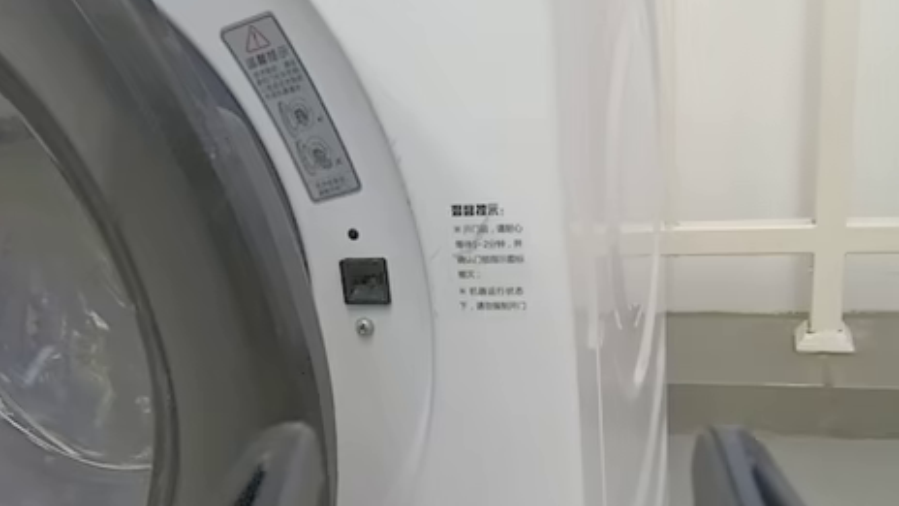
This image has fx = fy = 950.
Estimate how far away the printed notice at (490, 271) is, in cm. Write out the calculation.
Actual size ≈ 4.6 cm
Edge pixels: (486, 202), (493, 310)
Size in pixels = √((493 − 486)² + (310 − 202)²) = 108 px
Depth = focal length × actual size ÷ size in pixels = 950 × 4.6 ÷ 108 = 40.5 cm
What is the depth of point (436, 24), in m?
0.366
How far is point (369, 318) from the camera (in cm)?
44.4
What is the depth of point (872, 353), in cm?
129.4
